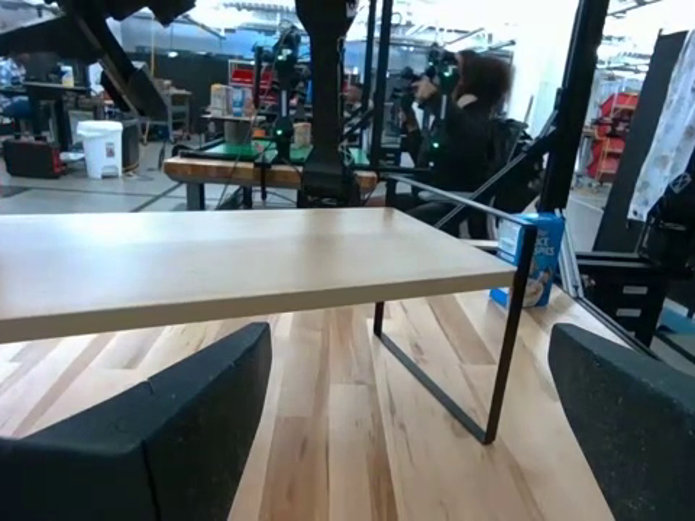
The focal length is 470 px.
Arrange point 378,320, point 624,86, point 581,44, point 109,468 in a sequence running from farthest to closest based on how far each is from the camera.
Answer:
point 624,86
point 581,44
point 378,320
point 109,468

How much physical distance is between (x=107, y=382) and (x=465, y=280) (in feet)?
1.061

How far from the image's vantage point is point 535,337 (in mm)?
553

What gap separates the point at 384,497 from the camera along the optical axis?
0.316 meters

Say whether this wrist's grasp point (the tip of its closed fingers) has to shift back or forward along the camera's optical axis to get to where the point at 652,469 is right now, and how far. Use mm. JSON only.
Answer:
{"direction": "back", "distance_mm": 38}

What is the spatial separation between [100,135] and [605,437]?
4037 millimetres

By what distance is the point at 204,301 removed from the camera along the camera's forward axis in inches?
9.56

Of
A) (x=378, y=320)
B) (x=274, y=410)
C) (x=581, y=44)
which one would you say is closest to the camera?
(x=274, y=410)

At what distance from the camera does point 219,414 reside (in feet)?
0.260

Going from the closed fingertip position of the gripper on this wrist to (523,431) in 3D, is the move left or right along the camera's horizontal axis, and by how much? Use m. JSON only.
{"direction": "right", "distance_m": 0.134}

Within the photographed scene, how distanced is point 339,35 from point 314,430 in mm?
506

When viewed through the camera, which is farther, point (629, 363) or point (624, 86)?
point (624, 86)

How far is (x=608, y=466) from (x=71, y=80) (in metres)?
4.529

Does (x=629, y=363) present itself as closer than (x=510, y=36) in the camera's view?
Yes

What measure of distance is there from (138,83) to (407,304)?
40.8cm

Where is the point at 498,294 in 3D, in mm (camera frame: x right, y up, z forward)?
(213, -48, 645)

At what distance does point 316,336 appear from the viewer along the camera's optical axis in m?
0.530

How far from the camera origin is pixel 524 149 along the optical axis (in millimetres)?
721

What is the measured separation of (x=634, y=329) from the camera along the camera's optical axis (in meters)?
0.785

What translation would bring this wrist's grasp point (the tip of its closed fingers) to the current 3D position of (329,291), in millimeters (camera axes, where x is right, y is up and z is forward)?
(-26, 2, 158)

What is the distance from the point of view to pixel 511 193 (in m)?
0.784

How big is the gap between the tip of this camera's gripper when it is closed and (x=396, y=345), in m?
0.411

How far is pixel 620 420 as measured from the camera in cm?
7.8

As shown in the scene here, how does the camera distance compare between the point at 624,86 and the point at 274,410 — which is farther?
the point at 624,86

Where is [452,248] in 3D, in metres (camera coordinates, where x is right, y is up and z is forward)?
(0.082, 0.009, 0.362)

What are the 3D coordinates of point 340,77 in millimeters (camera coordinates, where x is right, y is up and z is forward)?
(-8, 259, 665)

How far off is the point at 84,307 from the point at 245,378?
0.550 ft
